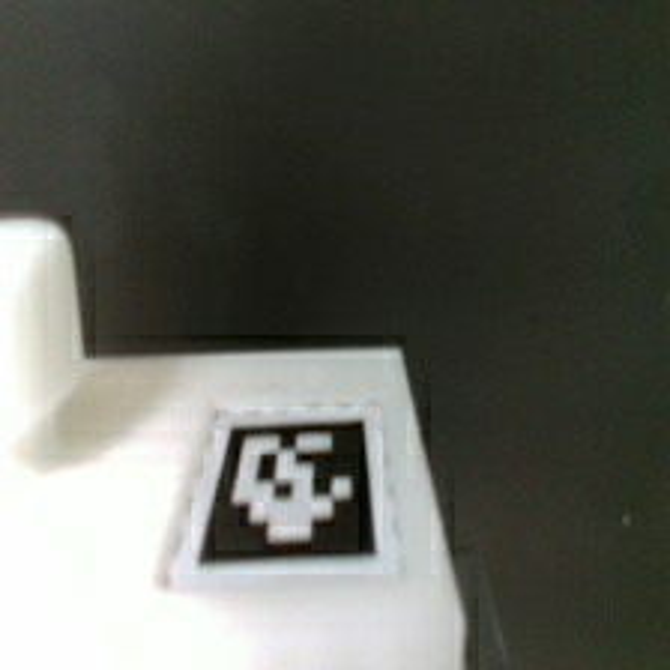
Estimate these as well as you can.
- Distance of the surface at (462, 474) relative to the surface at (384, 327)? In centimetres, please. Digits only.
= 4.2
- Depth of the surface at (333, 174) from the viewer? In centimetres, please. Digits only.
= 14.0
- How far does the surface at (309, 291) sit from the surface at (599, 94)? In centimetres, please. Digits only.
= 9.5
- Camera-to-surface at (563, 192) range? In centimetres, please. Digits only.
= 14.9
- For this image, determine the depth of the surface at (599, 94). In centimetres, please. Digits only.
= 14.5
- Give the depth of the surface at (384, 327) relative to the camera. In centimetres, please. Digits only.
= 15.1
- What's the camera's distance to the surface at (309, 291)? In centimetres, please. Digits only.
= 14.6
- Let me know the depth of the surface at (462, 474). In centimetres, please. Digits only.
= 16.3
